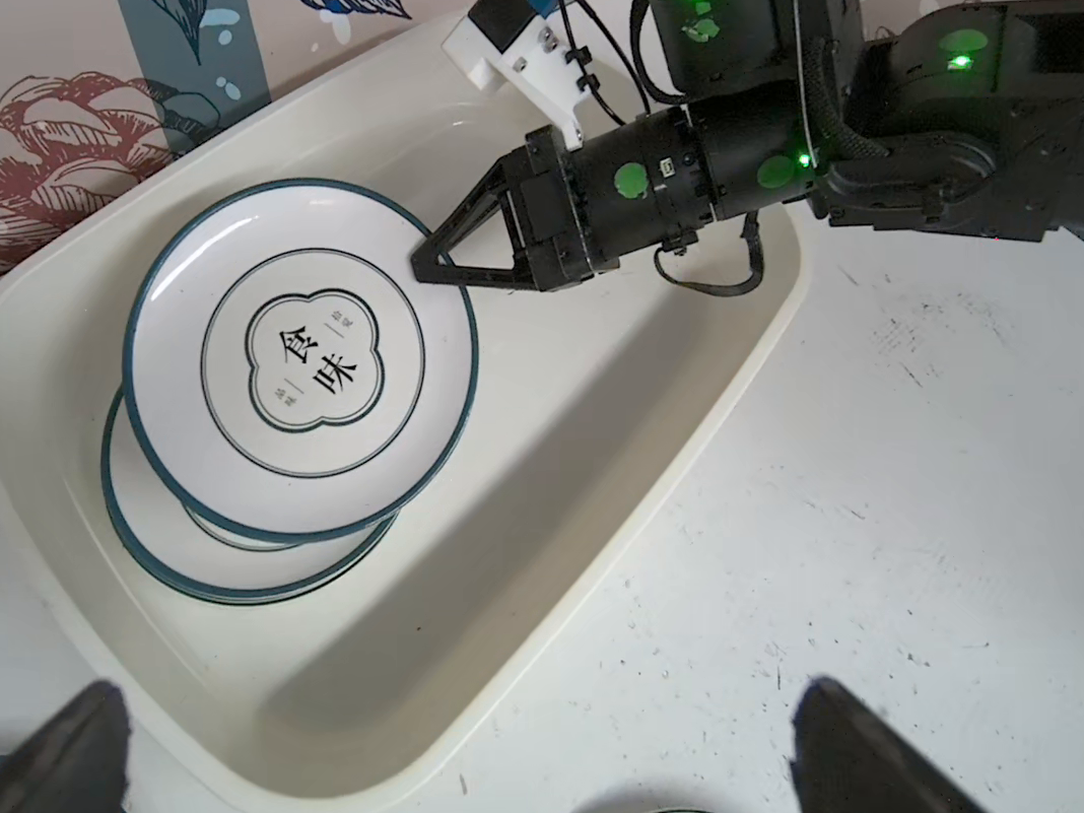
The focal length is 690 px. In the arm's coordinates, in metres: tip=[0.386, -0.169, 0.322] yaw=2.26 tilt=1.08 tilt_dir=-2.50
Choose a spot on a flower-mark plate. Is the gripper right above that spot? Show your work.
Flower-mark plate: at (302, 356)
Going straight down, the gripper lands at: (404, 791)
Gap right in the image ≈ -0.061 m
Gap up in the image ≈ 0.184 m
Image right, in the arm's axes = (cos(yaw), sin(yaw)) = (cos(2.26), sin(2.26)) = (-0.636, 0.772)
Image up, in the arm's axes = (-sin(yaw), cos(yaw)) = (-0.772, -0.636)
Move = gap right × image right + gap up × image up = -0.061 × (-0.636, 0.772) + 0.184 × (-0.772, -0.636) = (-0.103, -0.164) m
Goal = tip + move = (0.386, -0.169) + (-0.103, -0.164) = (0.283, -0.333) m
Length of the move = √((-0.103)² + (-0.164)²) = 0.194 m
Lined up (within 0.02 m)? 0.194 ≥ 0.02, so no
